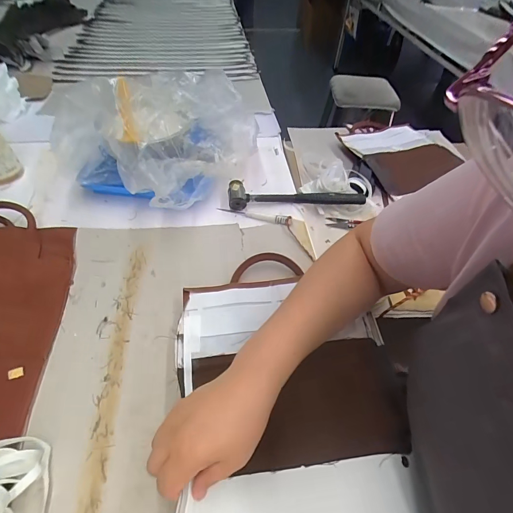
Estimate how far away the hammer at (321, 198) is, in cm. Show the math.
Edges: (228, 194), (365, 195)
Actual size parallel to the image plane ~ 24.2 cm
Size in pixels = sqrt((365 - 228)**2 + (195 - 194)**2) = 137 px
Focal length ~ 330 px
Distance from the camera = focal length * actual size / size in pixels = 330 * 24.2 / 137 = 58.3 cm
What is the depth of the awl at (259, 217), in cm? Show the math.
Edges: (217, 209), (292, 218)
Actual size parallel to the image plane ~ 12.5 cm
Size in pixels = sqrt((292 - 217)**2 + (218 - 209)**2) = 76 px
Distance from the camera = focal length * actual size / size in pixels = 330 * 12.5 / 76 = 54.3 cm
